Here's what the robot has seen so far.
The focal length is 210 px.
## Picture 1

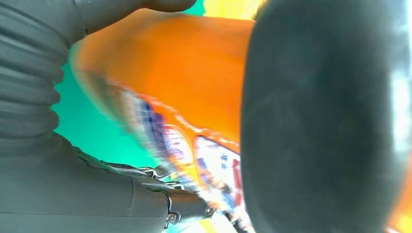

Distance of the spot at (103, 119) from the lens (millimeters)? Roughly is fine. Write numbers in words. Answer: three hundred eleven millimetres
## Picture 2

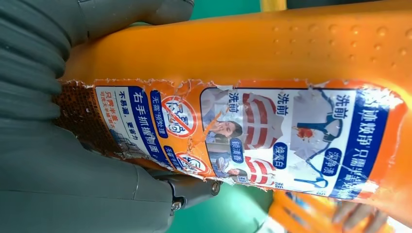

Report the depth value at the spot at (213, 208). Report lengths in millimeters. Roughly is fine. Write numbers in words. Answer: four hundred fifty-four millimetres
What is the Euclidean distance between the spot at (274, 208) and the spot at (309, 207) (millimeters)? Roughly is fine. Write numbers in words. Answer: one hundred fifteen millimetres
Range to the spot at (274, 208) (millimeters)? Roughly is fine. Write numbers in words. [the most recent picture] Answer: six hundred three millimetres
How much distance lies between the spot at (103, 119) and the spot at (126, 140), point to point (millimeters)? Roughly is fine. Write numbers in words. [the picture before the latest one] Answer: sixty millimetres
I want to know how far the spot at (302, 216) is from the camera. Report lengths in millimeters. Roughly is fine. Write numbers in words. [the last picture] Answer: five hundred twenty-eight millimetres
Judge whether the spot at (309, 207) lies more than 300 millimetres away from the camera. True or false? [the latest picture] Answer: true
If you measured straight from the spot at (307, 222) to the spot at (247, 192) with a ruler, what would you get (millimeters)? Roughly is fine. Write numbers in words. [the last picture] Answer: one hundred sixty-nine millimetres
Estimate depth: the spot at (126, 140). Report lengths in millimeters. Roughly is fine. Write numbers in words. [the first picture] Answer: three hundred fifty-four millimetres
